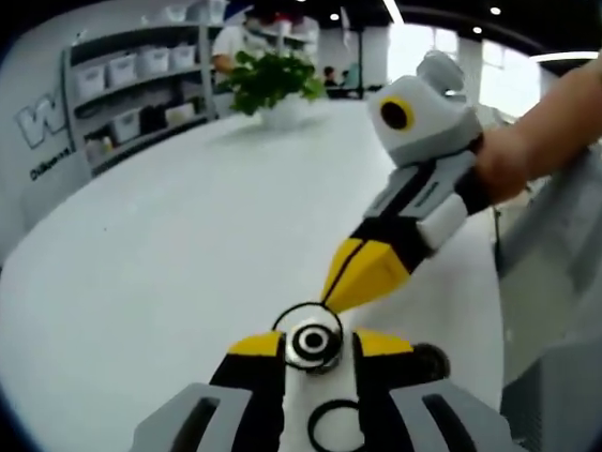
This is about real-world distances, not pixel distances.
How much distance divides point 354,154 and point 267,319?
422mm

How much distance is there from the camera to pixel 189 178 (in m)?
0.451

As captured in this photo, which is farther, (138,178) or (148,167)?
(148,167)

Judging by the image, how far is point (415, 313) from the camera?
0.172 m

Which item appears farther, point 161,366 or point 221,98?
point 221,98

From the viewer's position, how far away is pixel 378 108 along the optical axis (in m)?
0.148

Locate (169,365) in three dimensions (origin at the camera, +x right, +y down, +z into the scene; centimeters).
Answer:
(-11.2, 11.6, 14.1)

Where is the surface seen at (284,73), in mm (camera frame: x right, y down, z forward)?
(-58, -473, 593)

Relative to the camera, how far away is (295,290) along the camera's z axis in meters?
0.205

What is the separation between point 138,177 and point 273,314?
59.0 centimetres

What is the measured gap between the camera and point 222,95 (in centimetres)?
108.3

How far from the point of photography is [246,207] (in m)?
0.331

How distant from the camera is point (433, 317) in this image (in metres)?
0.165

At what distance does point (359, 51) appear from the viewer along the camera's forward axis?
1.535 metres

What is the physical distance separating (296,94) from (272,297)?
709mm

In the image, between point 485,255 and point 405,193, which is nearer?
point 405,193

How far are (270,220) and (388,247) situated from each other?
0.678ft

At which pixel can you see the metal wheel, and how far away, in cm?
(314, 342), 14.3 cm
